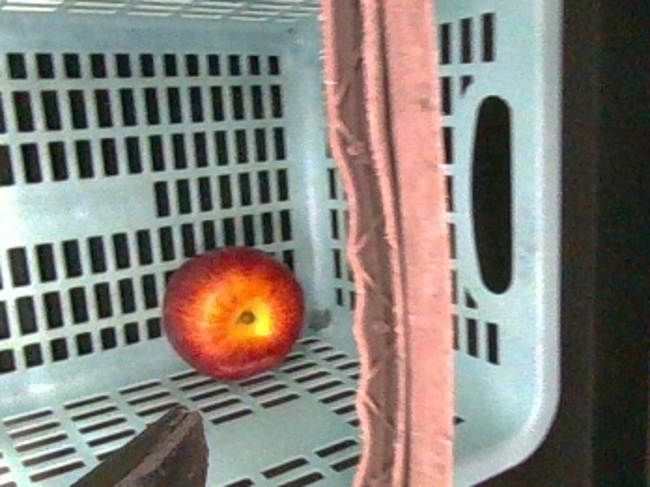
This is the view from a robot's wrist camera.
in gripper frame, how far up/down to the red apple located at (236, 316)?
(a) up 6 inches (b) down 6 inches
b
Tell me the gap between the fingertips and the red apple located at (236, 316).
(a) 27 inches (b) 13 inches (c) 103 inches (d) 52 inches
b
